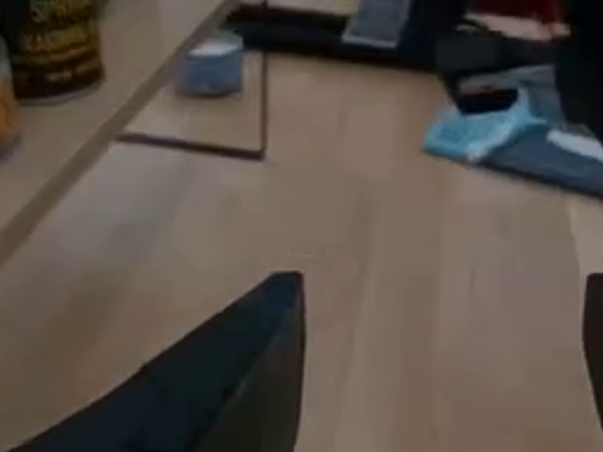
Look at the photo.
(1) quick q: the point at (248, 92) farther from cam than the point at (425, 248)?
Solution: yes
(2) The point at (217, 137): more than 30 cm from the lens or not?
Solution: yes
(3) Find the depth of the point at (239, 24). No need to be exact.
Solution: 72 cm
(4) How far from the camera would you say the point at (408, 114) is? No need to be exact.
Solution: 62 cm
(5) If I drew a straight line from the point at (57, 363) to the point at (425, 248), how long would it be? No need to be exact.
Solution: 22 cm
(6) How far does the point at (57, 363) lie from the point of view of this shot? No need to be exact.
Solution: 39 cm
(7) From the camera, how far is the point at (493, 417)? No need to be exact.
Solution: 37 cm
